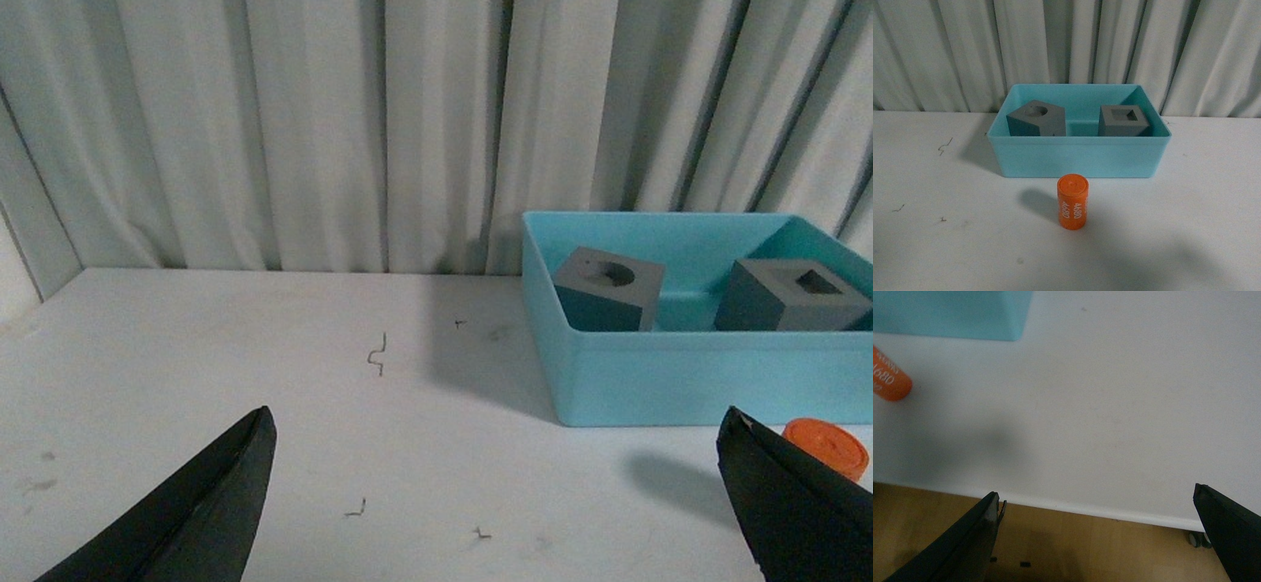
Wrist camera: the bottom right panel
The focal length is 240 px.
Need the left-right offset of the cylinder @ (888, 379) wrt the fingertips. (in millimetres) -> Left: 233 millimetres
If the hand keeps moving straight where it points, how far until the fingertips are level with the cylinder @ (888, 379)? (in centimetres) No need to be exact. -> 22 centimetres
